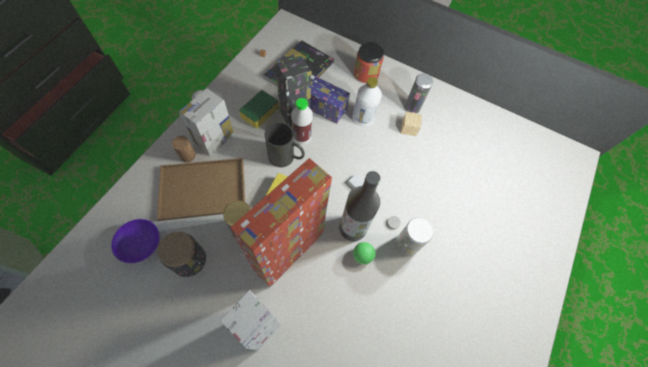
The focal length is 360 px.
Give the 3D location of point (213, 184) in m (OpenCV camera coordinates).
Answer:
(-0.308, 0.003, 0.998)

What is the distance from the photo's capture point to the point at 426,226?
0.851 meters

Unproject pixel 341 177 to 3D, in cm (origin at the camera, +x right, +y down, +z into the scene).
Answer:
(5.2, -1.7, 103.4)

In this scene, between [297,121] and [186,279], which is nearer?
[186,279]

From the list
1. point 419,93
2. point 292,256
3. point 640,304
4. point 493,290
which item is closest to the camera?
point 292,256

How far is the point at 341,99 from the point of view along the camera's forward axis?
1057 millimetres

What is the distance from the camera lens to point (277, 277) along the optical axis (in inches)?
34.65

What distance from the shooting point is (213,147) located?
40.43 inches

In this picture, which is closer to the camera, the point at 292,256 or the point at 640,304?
the point at 292,256

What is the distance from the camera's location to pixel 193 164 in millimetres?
1018

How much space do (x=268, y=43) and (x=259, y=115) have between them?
33.9cm

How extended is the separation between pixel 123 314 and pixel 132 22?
1959mm

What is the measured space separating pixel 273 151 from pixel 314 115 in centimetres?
23.5

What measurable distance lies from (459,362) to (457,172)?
0.509m

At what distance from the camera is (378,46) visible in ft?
3.699

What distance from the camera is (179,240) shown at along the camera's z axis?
81.3 centimetres

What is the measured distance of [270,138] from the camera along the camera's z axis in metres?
1.009
